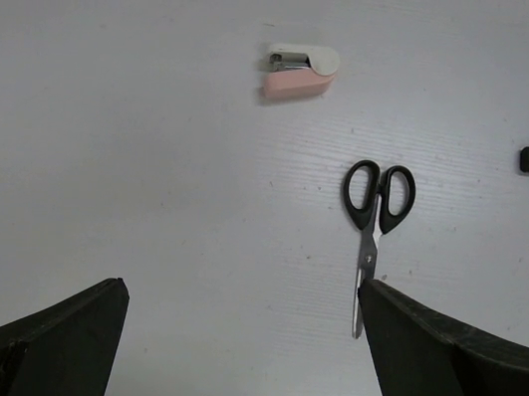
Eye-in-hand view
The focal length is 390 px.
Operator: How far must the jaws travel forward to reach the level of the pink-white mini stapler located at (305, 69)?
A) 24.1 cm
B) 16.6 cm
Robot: A
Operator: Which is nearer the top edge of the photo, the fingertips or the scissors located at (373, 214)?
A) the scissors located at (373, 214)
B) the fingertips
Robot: A
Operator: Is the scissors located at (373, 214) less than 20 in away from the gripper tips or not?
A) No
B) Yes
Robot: B
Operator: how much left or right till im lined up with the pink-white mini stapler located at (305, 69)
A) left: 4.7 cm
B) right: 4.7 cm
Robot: B
